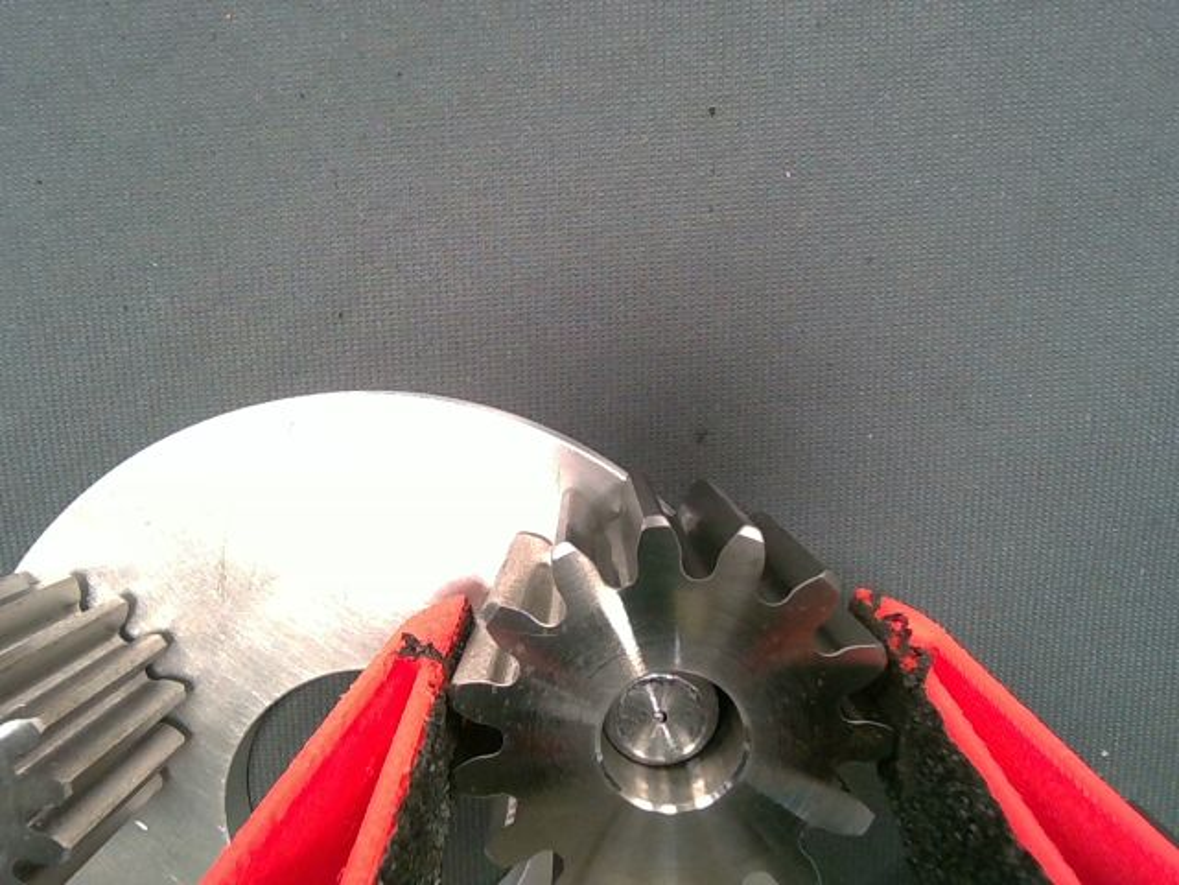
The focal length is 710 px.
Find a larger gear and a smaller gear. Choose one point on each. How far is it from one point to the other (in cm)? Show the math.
Larger gear: pixel (665, 662), depth ≈ 7.5 cm
Smaller gear: pixel (87, 742), depth ≈ 9.2 cm
Difference in the image plane ≈ 7.6 cm
Depth difference = 9.2 - 7.5 = 1.7 cm
Straight-line distance = √(difference in the image plane² + depth difference²) = √(7.6² + 1.7²) = 7.8 cm
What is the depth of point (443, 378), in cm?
10.9
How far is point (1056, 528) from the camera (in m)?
0.117
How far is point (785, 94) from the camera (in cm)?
10.6
